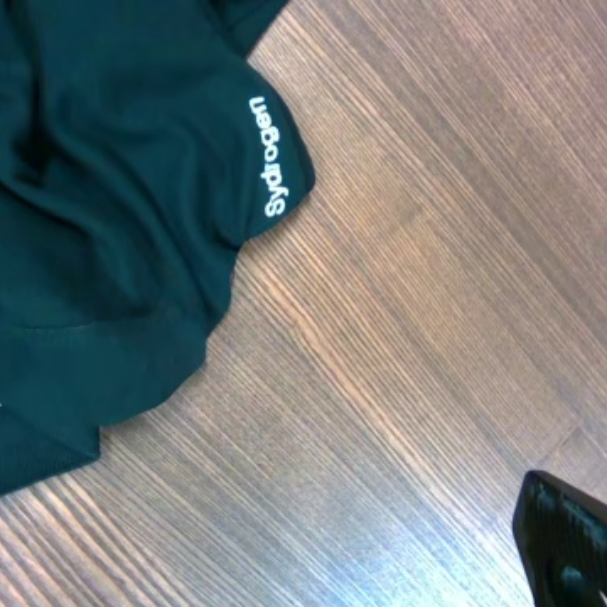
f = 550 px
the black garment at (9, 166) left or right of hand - Left.
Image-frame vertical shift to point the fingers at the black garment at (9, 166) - Up.
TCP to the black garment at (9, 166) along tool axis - 12.6 centimeters.
